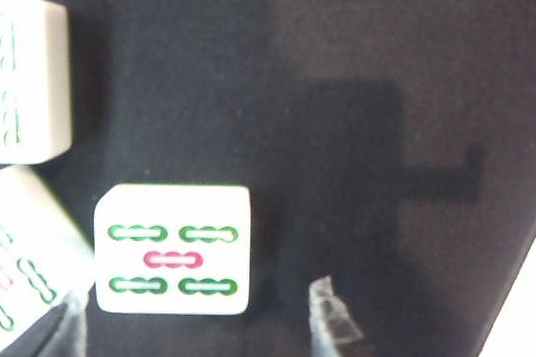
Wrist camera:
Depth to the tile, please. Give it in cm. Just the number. 13.3
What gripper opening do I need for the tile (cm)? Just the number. 4.6
